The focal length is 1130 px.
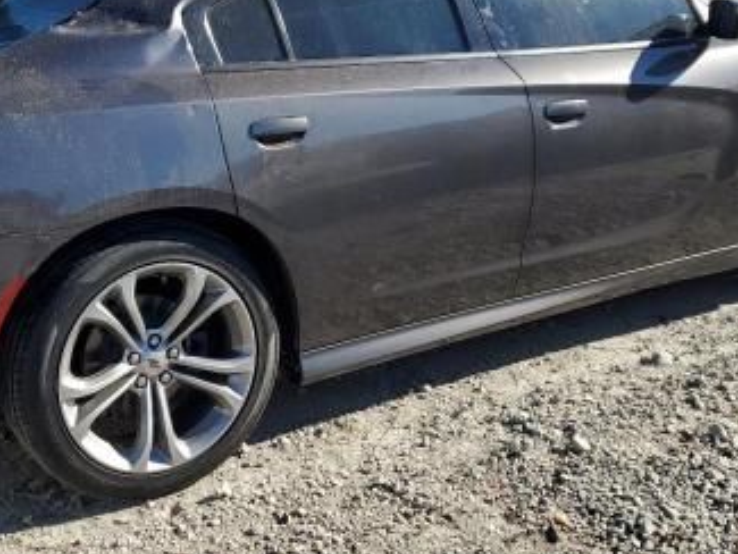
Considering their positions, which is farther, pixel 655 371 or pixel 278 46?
pixel 655 371

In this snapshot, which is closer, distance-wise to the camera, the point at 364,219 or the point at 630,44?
the point at 364,219

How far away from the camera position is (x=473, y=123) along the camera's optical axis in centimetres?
340

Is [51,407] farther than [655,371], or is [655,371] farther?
[655,371]

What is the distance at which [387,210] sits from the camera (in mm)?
3257

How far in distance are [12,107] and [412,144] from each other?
3.77 ft

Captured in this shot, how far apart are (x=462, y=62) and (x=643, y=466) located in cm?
129

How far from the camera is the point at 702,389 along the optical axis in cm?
378

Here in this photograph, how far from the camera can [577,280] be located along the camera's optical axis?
3.81m

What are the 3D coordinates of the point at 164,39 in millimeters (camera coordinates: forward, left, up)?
(2978, 550, 638)

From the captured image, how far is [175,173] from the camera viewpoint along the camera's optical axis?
285cm

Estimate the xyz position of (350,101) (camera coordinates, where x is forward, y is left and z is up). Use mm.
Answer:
(3186, 52, 500)

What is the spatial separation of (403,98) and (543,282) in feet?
2.74

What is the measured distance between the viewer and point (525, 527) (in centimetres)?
299

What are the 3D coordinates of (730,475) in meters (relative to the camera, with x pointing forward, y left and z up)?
(3.24, -0.99, -0.54)

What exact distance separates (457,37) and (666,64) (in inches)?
33.2

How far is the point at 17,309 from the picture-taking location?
2792mm

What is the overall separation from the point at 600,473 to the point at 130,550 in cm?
131

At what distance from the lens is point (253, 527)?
2987 millimetres

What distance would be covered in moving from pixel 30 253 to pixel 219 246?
530 millimetres

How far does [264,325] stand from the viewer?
314cm
